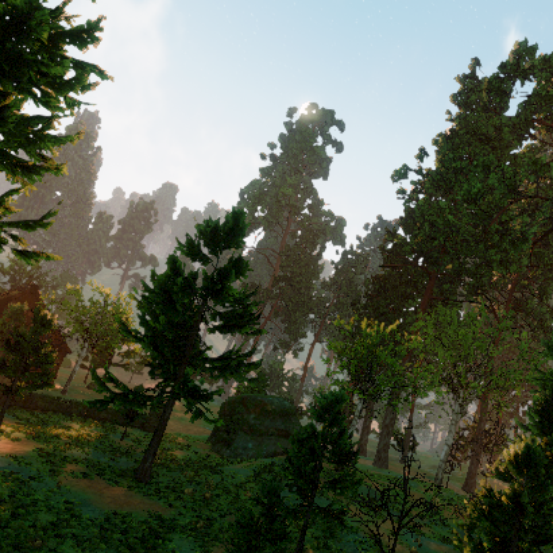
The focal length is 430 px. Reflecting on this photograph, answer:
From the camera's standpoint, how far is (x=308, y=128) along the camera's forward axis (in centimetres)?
7890

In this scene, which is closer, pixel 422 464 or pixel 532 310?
pixel 532 310

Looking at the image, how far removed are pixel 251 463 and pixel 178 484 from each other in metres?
6.50

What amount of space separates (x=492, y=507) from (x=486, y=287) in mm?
40738

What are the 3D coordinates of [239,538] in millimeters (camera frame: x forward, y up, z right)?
(10305, -6564, -892)

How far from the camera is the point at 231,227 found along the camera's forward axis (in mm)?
22446

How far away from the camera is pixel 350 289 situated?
214ft

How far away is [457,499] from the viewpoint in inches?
1020

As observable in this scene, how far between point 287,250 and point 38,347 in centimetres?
4813

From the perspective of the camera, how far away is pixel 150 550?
1470 centimetres

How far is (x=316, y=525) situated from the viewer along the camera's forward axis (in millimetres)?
17939

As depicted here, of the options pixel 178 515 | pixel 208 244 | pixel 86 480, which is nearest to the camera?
pixel 178 515

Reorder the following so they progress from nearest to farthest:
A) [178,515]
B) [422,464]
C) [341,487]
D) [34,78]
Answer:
[34,78], [341,487], [178,515], [422,464]

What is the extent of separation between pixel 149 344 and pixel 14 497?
24.2ft

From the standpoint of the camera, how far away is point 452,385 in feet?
121

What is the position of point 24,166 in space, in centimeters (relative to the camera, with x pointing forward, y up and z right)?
(1353, 302, -705)

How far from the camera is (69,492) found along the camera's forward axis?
17852 mm

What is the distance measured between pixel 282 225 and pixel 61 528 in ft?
223

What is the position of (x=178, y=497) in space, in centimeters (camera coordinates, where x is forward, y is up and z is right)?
(1992, -1043, -450)

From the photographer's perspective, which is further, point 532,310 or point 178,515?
point 532,310

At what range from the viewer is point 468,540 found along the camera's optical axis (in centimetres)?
1079

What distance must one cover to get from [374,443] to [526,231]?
48729 millimetres

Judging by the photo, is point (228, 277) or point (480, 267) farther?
point (480, 267)
